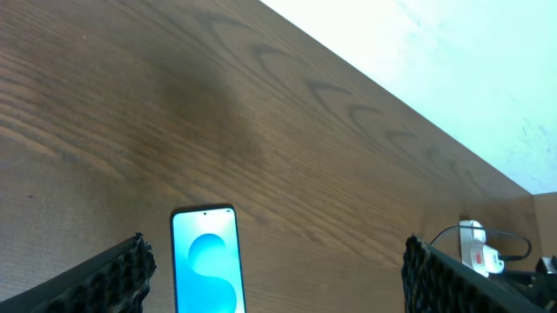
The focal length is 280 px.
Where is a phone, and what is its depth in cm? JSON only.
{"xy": [204, 225], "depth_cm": 32.0}
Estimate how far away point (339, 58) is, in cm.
54.1
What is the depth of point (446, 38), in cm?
46.5
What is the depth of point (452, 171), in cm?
66.3
